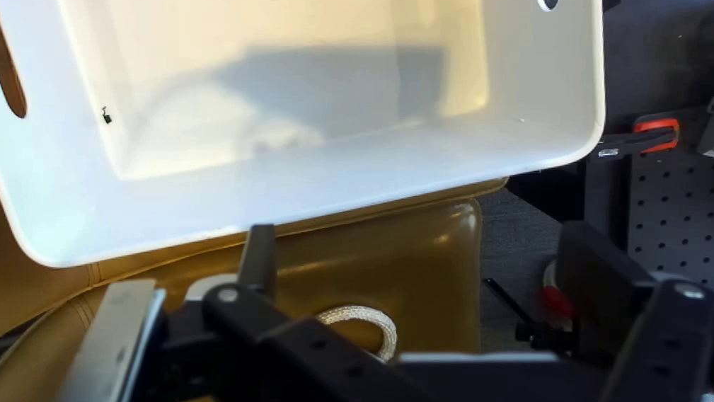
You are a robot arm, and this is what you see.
the point at (x=124, y=81) distance to camera - 44.1 cm
sensor-to-point at (x=711, y=272) distance - 58.4 cm
the point at (x=567, y=102) depth value - 36.6 cm
deeper object, the point at (x=706, y=324) vs the point at (x=645, y=35) - the point at (x=645, y=35)
